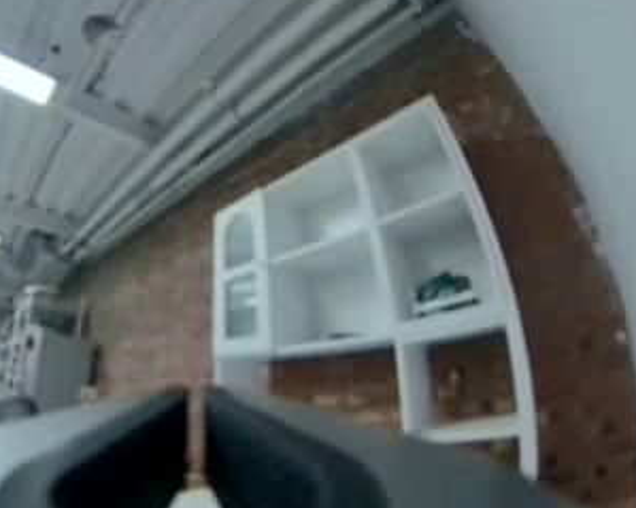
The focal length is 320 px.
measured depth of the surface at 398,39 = 4.8 feet.
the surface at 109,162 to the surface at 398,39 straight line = 7.6 feet.
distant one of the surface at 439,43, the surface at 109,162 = The surface at 109,162.
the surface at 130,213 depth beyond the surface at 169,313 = 1.2 feet.
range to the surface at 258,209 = 4.2 feet.
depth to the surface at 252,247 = 4.2 feet.
